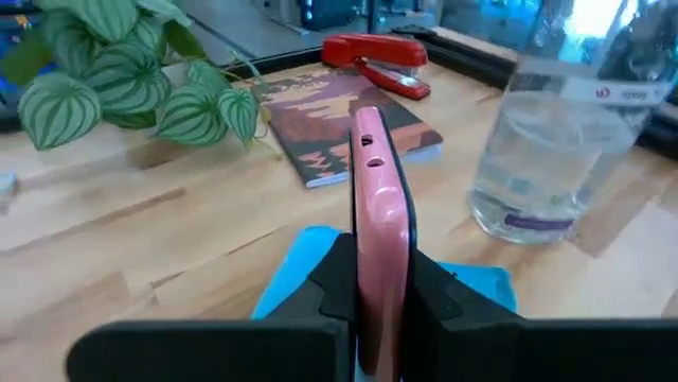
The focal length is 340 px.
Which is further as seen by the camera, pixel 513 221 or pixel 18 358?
pixel 513 221

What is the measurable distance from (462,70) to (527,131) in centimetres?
35.1

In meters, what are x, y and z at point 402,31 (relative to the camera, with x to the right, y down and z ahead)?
(0.112, -0.300, 0.631)

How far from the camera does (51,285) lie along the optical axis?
226 mm

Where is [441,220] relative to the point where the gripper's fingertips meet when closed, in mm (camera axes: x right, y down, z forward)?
(74, 3, 178)

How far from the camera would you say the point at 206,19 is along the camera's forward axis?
3520mm

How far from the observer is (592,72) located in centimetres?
18.7

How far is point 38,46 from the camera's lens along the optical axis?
284 millimetres

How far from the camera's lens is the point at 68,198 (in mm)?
289

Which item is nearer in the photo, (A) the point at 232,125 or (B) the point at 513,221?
(B) the point at 513,221

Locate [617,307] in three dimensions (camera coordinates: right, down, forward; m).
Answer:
(0.189, 0.078, 0.233)

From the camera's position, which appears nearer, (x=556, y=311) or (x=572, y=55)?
(x=572, y=55)

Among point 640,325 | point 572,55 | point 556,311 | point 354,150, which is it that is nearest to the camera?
point 640,325

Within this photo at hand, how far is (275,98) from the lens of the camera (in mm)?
428

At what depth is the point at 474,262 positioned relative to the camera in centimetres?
25.7

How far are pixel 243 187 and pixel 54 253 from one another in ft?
0.472

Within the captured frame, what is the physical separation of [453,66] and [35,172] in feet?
1.800

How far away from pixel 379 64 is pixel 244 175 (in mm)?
270

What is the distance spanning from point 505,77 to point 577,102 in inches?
12.83

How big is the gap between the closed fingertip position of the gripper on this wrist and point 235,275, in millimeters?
158

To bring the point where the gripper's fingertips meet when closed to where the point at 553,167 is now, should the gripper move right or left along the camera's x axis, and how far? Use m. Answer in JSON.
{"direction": "right", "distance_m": 0.131}

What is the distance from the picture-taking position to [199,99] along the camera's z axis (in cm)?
30.2

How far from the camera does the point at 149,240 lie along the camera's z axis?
259 mm

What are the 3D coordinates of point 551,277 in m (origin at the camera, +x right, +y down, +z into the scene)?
(0.154, 0.061, 0.249)

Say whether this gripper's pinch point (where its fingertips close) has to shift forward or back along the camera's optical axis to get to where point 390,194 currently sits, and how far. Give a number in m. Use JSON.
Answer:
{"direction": "back", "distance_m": 0.033}

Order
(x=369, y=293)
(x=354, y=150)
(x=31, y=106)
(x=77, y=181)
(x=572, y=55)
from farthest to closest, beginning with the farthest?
(x=77, y=181)
(x=31, y=106)
(x=572, y=55)
(x=354, y=150)
(x=369, y=293)

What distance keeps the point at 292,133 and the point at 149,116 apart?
136mm
